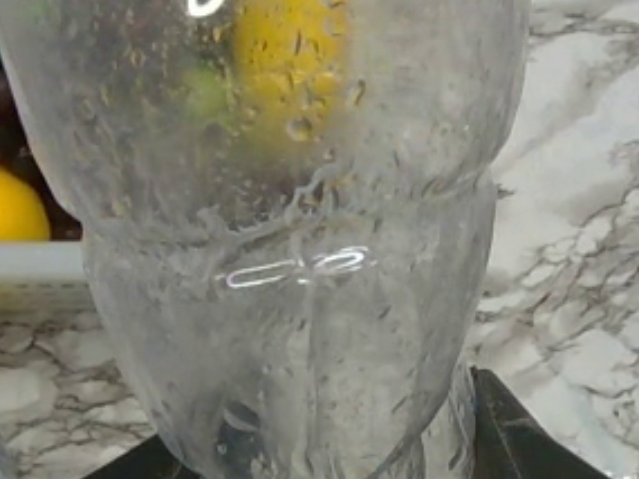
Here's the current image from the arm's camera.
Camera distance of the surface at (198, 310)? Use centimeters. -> 8.7 centimeters
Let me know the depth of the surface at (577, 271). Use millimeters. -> 498 millimeters
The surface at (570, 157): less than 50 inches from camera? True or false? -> true
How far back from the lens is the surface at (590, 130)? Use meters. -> 0.564 meters
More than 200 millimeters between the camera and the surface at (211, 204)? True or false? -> false
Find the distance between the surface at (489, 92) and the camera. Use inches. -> 3.5 inches
